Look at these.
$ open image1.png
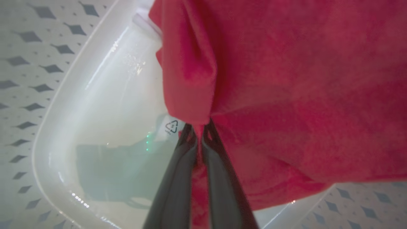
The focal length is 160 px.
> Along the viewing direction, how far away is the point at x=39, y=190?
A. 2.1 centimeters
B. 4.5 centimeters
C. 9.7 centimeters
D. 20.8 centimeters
C.
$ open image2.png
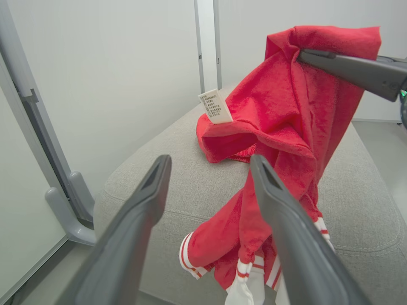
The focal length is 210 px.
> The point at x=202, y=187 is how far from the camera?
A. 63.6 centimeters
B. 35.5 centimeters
B.
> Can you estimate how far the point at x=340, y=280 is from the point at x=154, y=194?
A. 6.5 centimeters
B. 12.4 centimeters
A.
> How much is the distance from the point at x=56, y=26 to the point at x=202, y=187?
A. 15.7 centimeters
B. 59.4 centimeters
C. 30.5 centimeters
B.
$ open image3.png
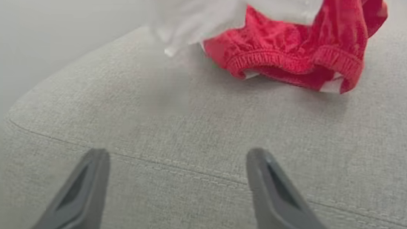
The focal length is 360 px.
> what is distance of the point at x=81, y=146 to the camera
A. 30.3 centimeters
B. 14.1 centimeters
A.
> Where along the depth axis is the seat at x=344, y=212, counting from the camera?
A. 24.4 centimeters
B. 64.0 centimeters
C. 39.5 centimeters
A.
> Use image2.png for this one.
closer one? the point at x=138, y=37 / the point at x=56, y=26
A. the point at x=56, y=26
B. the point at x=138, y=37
A.
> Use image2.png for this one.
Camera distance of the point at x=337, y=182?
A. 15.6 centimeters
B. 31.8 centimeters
B.
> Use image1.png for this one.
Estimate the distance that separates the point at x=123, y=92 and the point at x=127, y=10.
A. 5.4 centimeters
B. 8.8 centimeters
A.
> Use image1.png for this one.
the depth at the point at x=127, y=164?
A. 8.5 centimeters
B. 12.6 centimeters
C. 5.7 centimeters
B.
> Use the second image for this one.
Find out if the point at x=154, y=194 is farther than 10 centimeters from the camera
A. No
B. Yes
A.
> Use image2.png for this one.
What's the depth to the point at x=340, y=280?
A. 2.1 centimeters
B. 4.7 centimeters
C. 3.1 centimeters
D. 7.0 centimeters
B.
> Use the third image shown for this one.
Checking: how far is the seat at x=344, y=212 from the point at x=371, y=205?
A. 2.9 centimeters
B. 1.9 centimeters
B.
